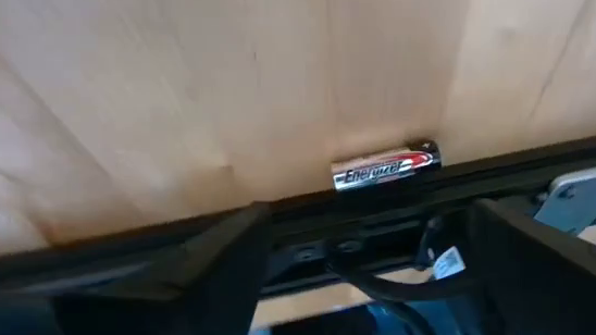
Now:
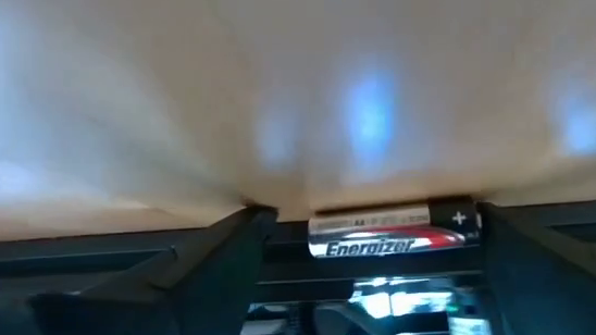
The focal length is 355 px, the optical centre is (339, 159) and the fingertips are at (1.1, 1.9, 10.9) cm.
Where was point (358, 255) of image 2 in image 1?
[367, 181]
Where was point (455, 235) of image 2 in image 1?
[426, 154]
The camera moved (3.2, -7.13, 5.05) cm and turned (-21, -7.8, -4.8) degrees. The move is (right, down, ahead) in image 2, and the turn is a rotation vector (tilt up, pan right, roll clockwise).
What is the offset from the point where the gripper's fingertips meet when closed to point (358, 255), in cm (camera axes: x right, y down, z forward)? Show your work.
Same point in image 1: (367, 181)
Lens distortion: small
With the camera's turn undone = (367, 181) rotated by (21, 7.8, 4.8) degrees = (423, 51)
Disparity in y = 51 − 255 = -204 px
Pixels from centre = 51 − 159 = -108 px
Depth = (focal length × move down − pixels from centre × move ahead) / disparity = (355 × (-7.13) − (-108) × 5.05) / (-204) = (-2531.15 − (-545.4)) / (-204) = -1985.75 / (-204) = 9.7 cm
Right of the camera = (x − centre x) × depth / focal length = (358 − 339) × 9.7 / 355 = 0.5 cm
Down from the camera = (y − centre y) × depth / focal length = (255 − 159) × 9.7 / 355 = 2.6 cm
Offset = (right, down, depth) − fingertips = (0.5, 2.6, 9.7) − (1.1, 1.9, 10.9) = (-0.6, 0.7, -1.2) cm
Between the fingers? yes
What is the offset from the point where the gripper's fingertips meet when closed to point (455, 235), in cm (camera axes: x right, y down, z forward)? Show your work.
Same point in image 1: (426, 154)
Lens distortion: small
With the camera's turn undone = (426, 154) rotated by (21, 7.8, 4.8) degrees = (495, 24)
Disparity in y = 24 − 235 = -211 px
Pixels from centre = 24 − 159 = -135 px
Depth = (focal length × move down − pixels from centre × move ahead) / disparity = (355 × (-7.13) − (-135) × 5.05) / (-211) = (-2531.15 − (-681.75)) / (-211) = -1849.4 / (-211) = 8.8 cm
Right of the camera = (x − centre x) × depth / focal length = (455 − 339) × 8.8 / 355 = 2.9 cm
Down from the camera = (y − centre y) × depth / focal length = (235 − 159) × 8.8 / 355 = 1.9 cm
Offset = (right, down, depth) − fingertips = (2.9, 1.9, 8.8) − (1.1, 1.9, 10.9) = (1.8, 0.0, -2.1) cm
Between the fingers? yes
